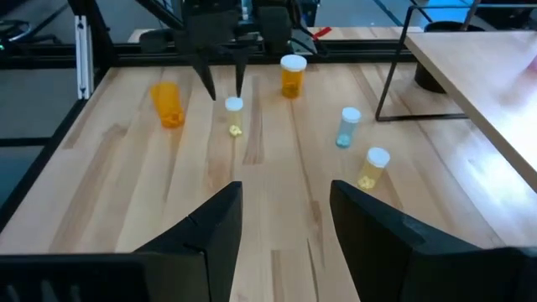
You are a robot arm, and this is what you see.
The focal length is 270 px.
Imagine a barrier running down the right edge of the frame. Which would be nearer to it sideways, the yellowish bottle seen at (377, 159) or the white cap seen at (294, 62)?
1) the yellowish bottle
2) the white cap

1) the yellowish bottle

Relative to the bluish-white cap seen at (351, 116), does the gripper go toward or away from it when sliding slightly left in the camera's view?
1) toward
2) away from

2) away from

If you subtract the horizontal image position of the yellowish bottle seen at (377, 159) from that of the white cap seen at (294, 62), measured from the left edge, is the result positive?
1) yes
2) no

2) no

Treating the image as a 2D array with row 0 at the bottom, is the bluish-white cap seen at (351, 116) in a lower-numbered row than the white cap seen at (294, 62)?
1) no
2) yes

2) yes

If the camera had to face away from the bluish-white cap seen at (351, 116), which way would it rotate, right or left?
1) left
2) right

1) left

